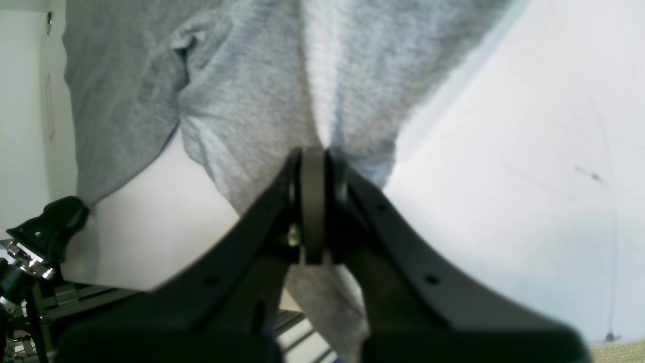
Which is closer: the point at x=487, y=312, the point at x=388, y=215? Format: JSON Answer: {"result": "point at x=487, y=312"}
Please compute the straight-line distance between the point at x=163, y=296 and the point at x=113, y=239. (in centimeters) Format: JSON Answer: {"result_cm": 38.7}
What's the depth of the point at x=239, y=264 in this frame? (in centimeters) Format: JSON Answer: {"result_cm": 6.3}
